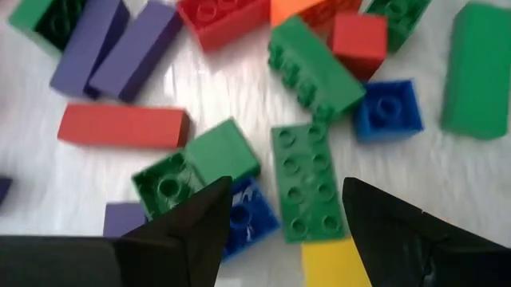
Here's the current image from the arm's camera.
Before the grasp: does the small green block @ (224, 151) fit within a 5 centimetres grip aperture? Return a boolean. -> True
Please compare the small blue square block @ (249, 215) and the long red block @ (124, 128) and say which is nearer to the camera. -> small blue square block
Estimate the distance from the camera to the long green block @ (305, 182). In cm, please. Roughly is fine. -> 14
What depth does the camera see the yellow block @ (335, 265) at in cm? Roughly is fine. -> 13
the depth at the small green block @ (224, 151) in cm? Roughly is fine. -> 14
